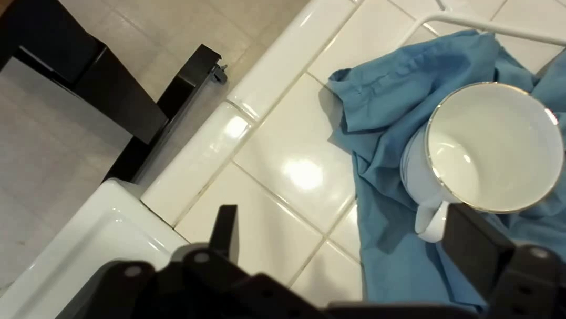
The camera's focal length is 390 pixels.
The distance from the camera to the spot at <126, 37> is 1.341 m.
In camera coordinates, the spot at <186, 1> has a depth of 1.374 m.
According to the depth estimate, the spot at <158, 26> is 1.354 m from the camera.
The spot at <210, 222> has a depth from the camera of 0.344 m.
